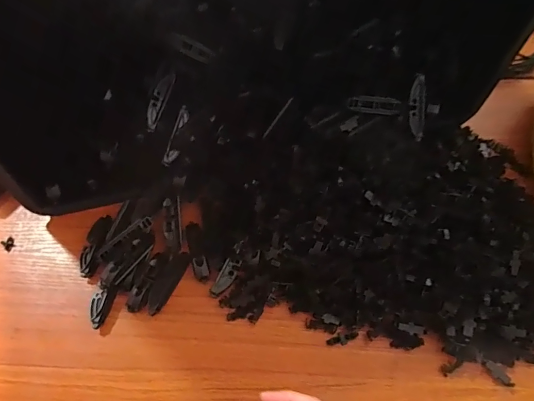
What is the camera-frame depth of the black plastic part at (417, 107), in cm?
50.2
